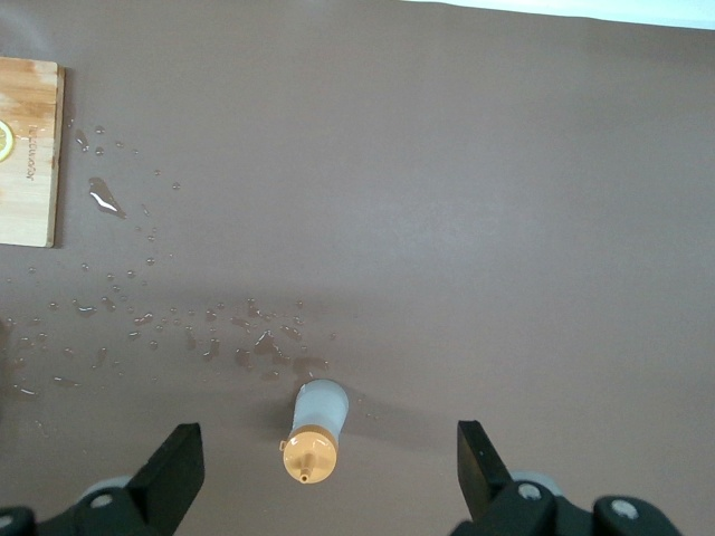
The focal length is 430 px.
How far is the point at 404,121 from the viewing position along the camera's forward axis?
574 mm

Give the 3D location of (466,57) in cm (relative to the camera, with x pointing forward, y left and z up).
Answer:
(57.2, -14.1, 28.3)

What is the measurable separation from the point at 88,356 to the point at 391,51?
578 mm

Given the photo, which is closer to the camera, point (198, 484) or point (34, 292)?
point (198, 484)

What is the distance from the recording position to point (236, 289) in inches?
22.85

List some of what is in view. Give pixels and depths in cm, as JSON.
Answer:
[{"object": "bottle", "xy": [322, 404], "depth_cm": 50.2}]

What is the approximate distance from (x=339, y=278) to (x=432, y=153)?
0.684 ft

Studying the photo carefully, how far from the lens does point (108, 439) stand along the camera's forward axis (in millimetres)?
585

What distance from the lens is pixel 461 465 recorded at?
5.60 inches

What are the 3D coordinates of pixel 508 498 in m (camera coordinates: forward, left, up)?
(0.102, -0.035, -0.055)

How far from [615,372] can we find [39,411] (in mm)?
787

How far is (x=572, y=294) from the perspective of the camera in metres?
0.58

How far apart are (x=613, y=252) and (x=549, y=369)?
180mm

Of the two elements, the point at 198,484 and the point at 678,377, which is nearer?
the point at 198,484

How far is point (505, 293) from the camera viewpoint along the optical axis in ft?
1.91

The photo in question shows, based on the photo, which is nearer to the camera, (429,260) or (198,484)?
(198,484)

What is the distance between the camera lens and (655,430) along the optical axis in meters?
0.59

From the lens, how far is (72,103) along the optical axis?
56.9 centimetres
